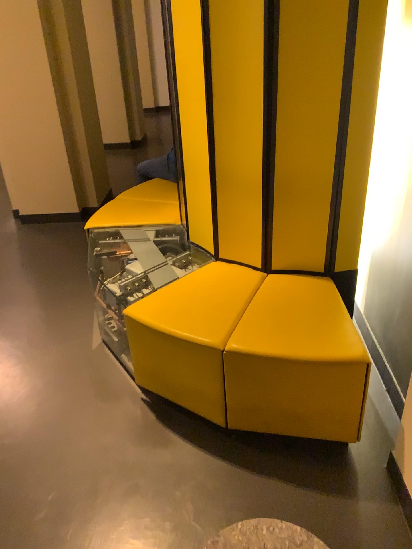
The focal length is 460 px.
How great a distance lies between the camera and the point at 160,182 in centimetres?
347

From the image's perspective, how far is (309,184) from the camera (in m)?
1.93

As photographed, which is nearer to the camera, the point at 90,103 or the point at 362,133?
the point at 362,133

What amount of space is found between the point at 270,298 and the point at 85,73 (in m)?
2.85

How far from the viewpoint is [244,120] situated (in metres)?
1.89

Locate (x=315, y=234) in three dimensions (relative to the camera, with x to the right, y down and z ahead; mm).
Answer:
(494, -156, 2039)

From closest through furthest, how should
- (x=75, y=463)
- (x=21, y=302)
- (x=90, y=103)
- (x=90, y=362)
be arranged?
1. (x=75, y=463)
2. (x=90, y=362)
3. (x=21, y=302)
4. (x=90, y=103)

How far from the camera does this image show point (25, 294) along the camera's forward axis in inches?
121

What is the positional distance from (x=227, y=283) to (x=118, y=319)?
1.95ft

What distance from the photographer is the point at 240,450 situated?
73.5 inches

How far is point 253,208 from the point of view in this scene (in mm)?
2064

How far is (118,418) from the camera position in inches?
80.8

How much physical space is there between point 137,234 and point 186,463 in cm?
135

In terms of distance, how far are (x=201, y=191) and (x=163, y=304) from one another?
2.08 ft

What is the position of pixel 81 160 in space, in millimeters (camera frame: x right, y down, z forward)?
(-1092, -953, 4027)

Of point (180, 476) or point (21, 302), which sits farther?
point (21, 302)

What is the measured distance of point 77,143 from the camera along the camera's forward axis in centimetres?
394

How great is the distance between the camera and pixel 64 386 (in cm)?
226

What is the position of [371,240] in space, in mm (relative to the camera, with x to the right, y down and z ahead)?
(831, -142, 2279)

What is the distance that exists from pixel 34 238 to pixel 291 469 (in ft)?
9.81

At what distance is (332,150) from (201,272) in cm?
79

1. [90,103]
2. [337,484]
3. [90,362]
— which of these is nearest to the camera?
[337,484]

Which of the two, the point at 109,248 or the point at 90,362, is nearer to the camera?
the point at 90,362
